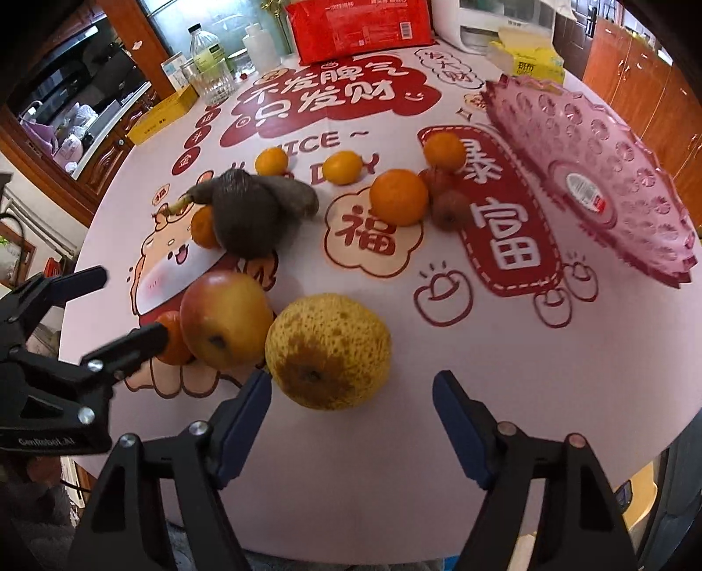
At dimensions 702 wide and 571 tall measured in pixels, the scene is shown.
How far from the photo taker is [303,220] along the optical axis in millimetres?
222

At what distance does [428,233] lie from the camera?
198 millimetres

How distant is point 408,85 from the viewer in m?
0.28

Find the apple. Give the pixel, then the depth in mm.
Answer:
(226, 318), 144 mm

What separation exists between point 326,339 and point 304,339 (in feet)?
0.04

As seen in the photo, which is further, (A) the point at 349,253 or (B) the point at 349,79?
(B) the point at 349,79

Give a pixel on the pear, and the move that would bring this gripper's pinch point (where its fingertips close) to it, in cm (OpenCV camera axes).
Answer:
[327, 351], offset (-1.3, -1.3, -0.5)

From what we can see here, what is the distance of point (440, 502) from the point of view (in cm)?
13.4

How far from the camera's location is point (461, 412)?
82mm

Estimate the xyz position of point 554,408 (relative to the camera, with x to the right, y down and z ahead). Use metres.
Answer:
(0.144, 0.075, 0.138)

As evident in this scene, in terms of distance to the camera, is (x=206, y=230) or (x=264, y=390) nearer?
(x=264, y=390)

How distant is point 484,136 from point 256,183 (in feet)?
0.80

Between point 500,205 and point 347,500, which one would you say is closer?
point 347,500

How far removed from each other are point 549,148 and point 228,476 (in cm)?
37.1

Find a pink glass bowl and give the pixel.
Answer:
(526,110)

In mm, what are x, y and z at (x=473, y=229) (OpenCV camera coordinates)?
(97, -58, 193)

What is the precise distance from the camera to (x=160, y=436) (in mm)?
177

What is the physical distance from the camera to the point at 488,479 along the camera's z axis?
5.7cm

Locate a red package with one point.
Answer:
(360, 26)

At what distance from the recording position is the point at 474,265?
183 mm

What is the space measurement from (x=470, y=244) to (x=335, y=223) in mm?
110

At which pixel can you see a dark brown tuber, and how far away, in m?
(249, 215), 0.177 m
